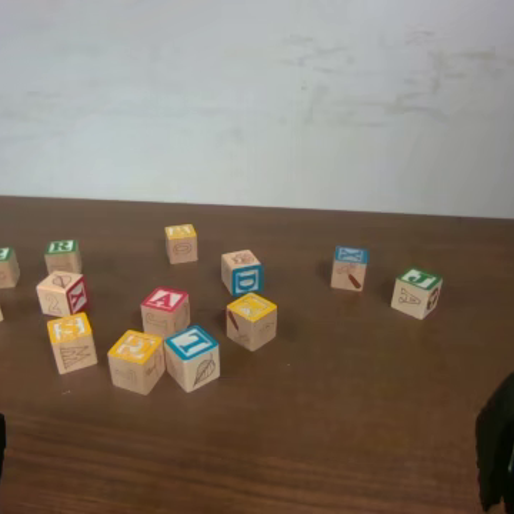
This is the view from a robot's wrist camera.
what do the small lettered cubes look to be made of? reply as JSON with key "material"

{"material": "wood"}

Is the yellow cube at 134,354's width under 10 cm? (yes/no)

yes

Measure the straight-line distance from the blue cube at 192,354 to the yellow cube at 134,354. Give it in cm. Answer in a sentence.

Taking depth into account, the blue cube at 192,354 and the yellow cube at 134,354 are 4.1 cm apart.

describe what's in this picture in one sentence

A number of alphabet blocks with colored letter faces are scattered on a dark brown table in front of a pale wall.

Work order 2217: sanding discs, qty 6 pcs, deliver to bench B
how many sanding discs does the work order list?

The work order lists 6 pcs of sanding discs.

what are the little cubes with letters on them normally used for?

Playing and learning the alphabet

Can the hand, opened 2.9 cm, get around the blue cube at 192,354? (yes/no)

no

